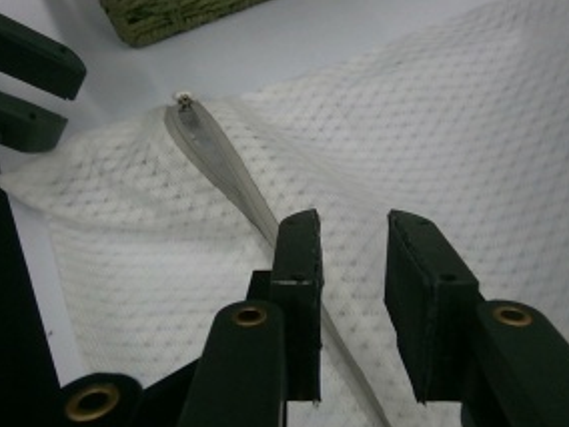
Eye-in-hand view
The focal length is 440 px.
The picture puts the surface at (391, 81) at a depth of 22.3 cm.
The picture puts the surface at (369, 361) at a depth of 15.2 cm.
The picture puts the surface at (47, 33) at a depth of 26.1 cm.
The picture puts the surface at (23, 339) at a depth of 18.1 cm.
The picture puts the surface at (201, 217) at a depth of 19.3 cm.
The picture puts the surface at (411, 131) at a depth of 20.6 cm.
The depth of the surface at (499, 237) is 17.4 cm.
